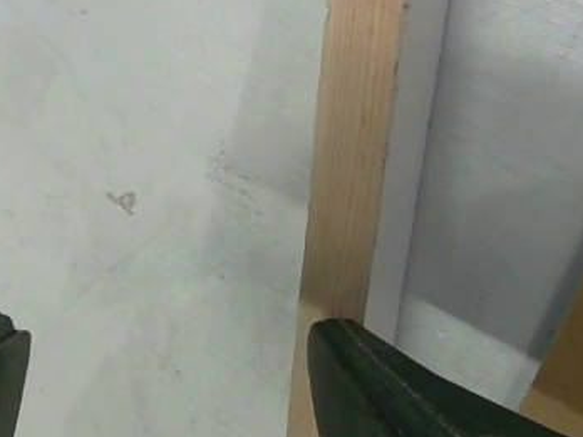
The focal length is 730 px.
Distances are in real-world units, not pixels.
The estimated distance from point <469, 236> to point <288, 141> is 44 millimeters.
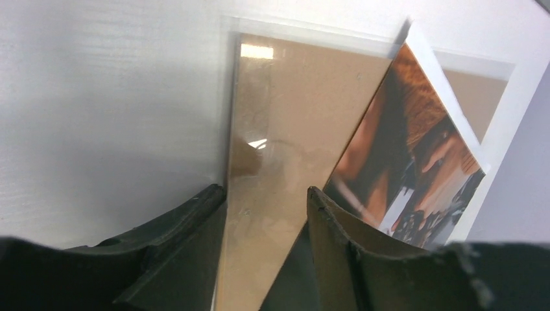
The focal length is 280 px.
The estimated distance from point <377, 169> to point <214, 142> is 151 millimeters.
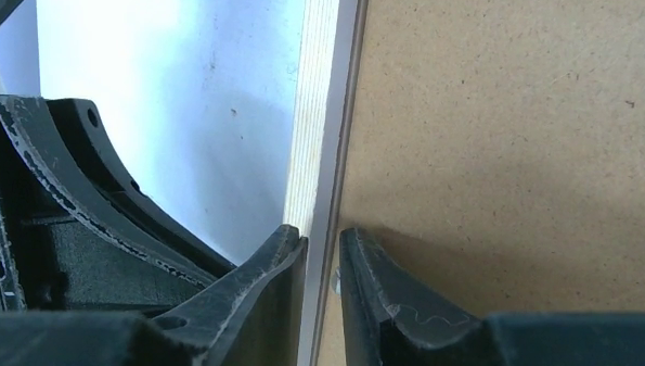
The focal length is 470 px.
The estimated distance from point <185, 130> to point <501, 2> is 177 millimeters.
